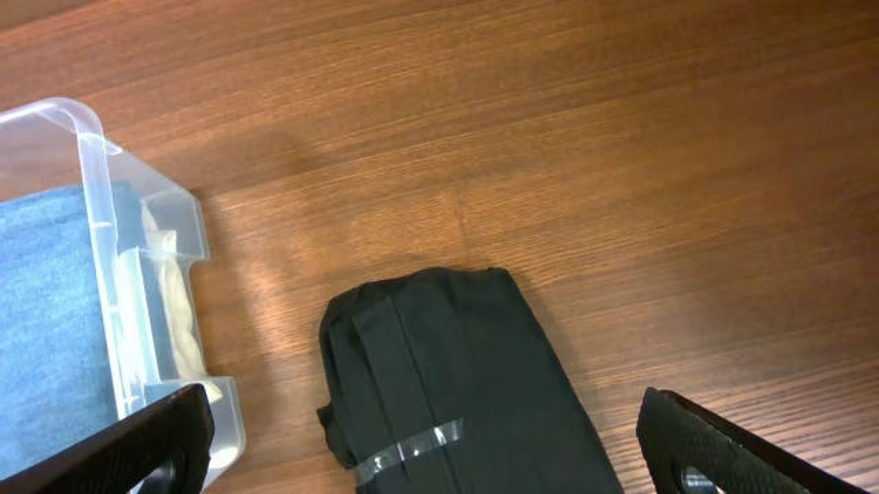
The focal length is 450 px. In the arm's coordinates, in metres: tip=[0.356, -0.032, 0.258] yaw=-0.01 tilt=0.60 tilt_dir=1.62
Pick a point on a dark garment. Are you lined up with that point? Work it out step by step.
Dark garment: at (437, 350)
Spot straight below the gripper: (449, 347)
Gap right in the image ≈ -0.009 m
Gap up in the image ≈ -0.002 m
Image right, in the arm's axes = (cos(yaw), sin(yaw)) = (cos(-0.01), sin(-0.01)) = (1.000, -0.010)
Image up, in the arm's axes = (-sin(yaw), cos(yaw)) = (0.010, 1.000)
Move = gap right × image right + gap up × image up = -0.009 × (1.000, -0.010) + (-0.002) × (0.010, 1.000) = (-0.009, -0.002) m
Goal = tip + move = (0.356, -0.032) + (-0.009, -0.002) = (0.347, -0.034) m
Distance to move = √((-0.009)² + (-0.002)²) = 0.009 m
Lined up (within 0.02 m)? 0.009 < 0.02, so yes
